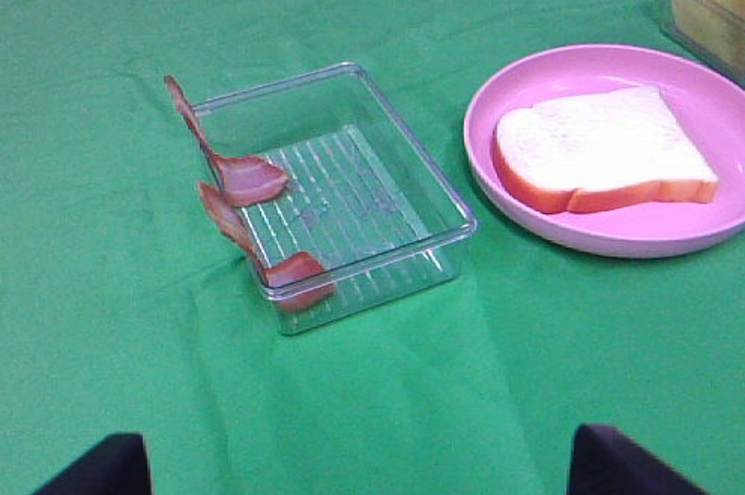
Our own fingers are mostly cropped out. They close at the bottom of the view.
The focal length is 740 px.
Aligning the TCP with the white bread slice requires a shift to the right.
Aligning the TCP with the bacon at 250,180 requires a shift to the left.
